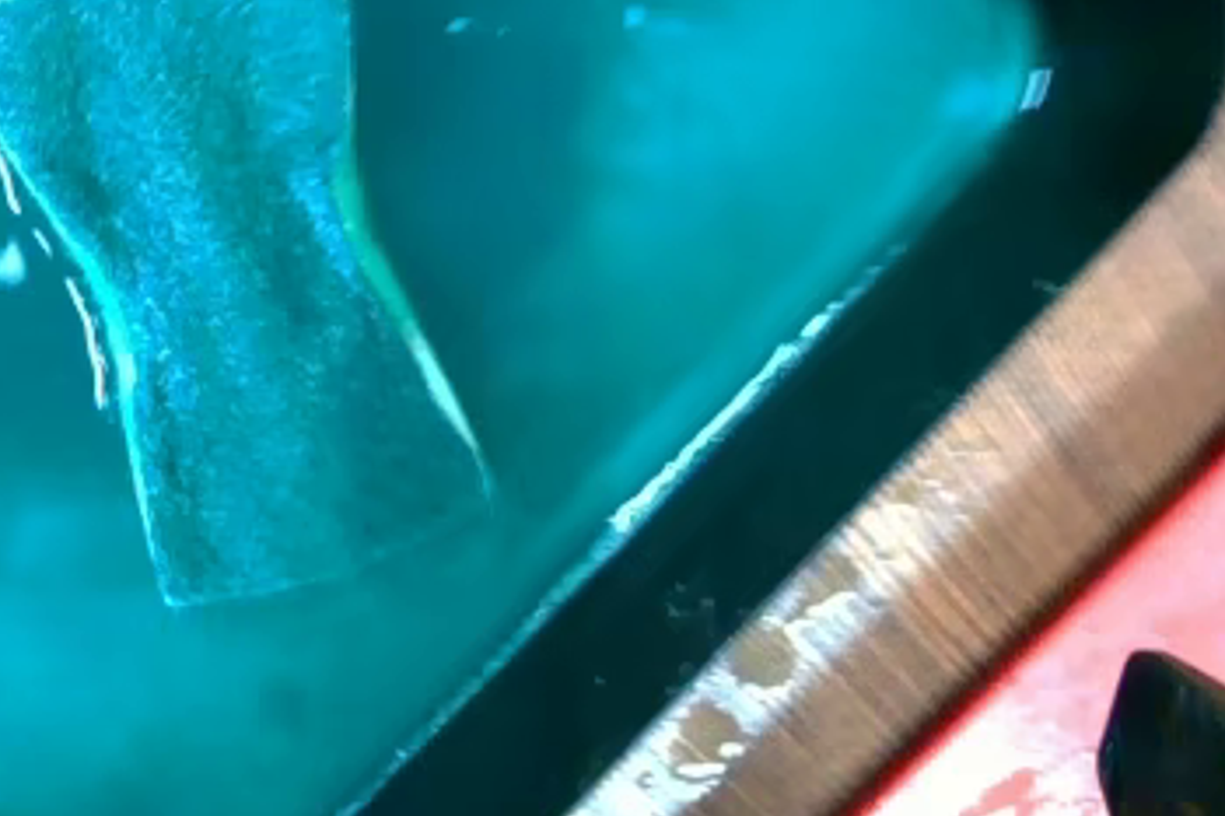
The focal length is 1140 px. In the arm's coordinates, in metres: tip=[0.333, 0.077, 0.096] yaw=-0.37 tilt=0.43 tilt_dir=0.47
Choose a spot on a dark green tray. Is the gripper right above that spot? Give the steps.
Dark green tray: pixel (558, 628)
Where the gripper would land: (386, 482)
Gap right in the image ≈ 0.035 m
Gap up in the image ≈ -0.039 m
Image right, in the arm's axes = (cos(yaw), sin(yaw)) = (cos(-0.37), sin(-0.37)) = (0.932, -0.362)
Image up, in the arm's axes = (-sin(yaw), cos(yaw)) = (0.362, 0.932)
Move = gap right · image right + gap up · image up = 0.035 · (0.932, -0.362) + (-0.039) · (0.362, 0.932) = (0.019, -0.049) m
Target = tip + move = (0.333, 0.077) + (0.019, -0.049) = (0.352, 0.028) m
Distance to move = √(0.019² + (-0.049)²) = 0.053 m
Lined up (within 0.02 m)? 0.053 ≥ 0.02, so no
